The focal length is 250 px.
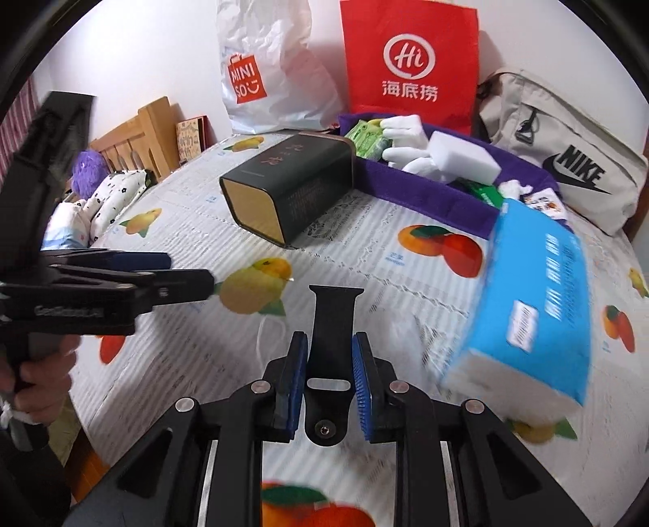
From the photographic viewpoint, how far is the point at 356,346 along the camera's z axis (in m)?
0.109

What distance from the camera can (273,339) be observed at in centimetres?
16.7

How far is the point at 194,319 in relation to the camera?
0.179 metres

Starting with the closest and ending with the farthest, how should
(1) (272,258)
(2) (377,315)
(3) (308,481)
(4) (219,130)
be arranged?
1. (3) (308,481)
2. (2) (377,315)
3. (1) (272,258)
4. (4) (219,130)

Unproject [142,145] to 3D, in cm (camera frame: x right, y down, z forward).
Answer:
(-82.2, -57.2, 75.1)

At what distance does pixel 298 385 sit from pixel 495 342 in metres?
0.091

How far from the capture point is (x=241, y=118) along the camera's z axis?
1.392 ft

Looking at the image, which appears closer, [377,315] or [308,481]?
[308,481]

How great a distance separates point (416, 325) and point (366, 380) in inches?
3.78

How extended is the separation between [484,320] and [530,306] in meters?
0.032

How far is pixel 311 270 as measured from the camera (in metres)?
0.205

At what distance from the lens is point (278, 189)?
183 mm

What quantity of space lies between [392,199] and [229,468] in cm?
26.4

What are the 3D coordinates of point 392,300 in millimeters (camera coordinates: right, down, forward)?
(46, 19, 182)

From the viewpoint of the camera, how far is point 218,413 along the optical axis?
6.8 cm

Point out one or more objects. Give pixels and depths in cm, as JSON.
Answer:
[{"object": "dark tin", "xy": [290, 186], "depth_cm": 19.0}, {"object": "blue tissue pack", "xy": [531, 304], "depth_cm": 10.2}]

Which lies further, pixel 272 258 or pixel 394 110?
pixel 394 110

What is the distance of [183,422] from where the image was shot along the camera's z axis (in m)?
0.055
